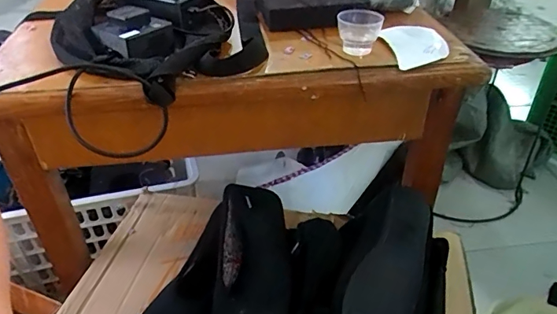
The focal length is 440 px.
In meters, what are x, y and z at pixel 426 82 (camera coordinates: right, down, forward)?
(0.180, -0.091, 0.539)

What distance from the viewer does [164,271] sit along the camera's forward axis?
645 mm

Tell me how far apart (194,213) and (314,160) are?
47.3 centimetres

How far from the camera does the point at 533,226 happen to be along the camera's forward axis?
1.089m

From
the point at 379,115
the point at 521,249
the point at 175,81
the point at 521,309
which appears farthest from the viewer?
the point at 521,249

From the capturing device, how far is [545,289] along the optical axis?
979 millimetres

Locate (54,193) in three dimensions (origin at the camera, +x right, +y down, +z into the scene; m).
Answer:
(-0.310, 0.050, 0.614)

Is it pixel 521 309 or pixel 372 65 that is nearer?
pixel 372 65

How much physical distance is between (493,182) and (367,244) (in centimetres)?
82.2

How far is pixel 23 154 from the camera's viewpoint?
0.551 metres

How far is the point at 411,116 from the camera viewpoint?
56.9cm

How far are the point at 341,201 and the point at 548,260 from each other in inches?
19.47

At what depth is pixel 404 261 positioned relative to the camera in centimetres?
51.4

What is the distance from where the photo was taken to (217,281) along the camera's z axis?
525mm

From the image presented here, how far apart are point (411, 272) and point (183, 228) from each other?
36.6 cm

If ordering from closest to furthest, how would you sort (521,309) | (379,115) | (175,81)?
(175,81)
(379,115)
(521,309)

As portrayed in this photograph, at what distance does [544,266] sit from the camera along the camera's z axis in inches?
39.97

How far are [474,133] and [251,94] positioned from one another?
852mm

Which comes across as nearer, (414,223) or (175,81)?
(175,81)

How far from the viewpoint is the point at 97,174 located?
35.63 inches

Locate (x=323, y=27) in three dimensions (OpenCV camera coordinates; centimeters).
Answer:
(6.1, -17.5, 59.9)

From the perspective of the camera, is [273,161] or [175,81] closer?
[175,81]

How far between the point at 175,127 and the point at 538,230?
95.8 cm
